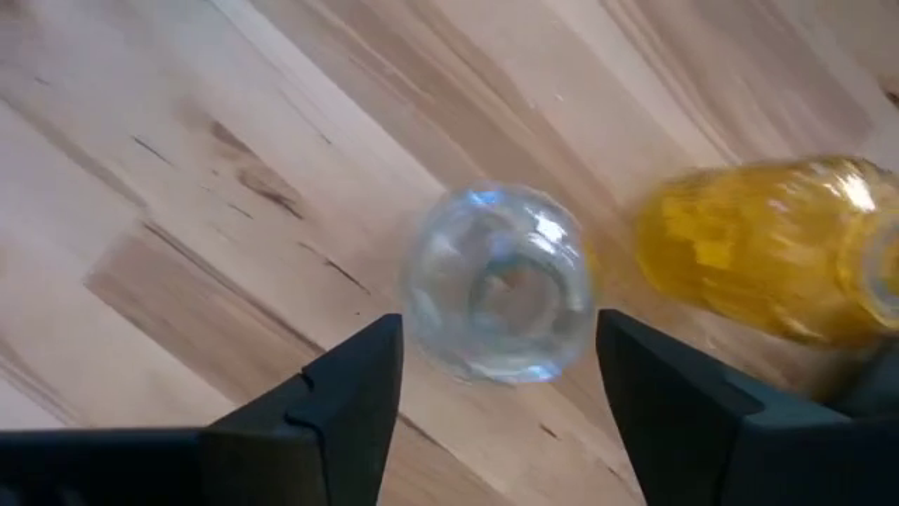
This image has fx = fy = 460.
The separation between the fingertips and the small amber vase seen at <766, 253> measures 91 millimeters.
